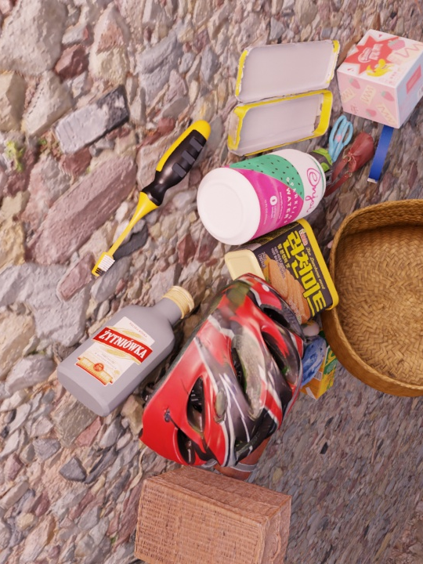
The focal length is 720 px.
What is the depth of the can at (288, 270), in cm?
94.0
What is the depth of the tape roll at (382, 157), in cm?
114.3
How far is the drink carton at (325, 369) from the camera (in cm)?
129.8
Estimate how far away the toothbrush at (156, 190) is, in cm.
73.7
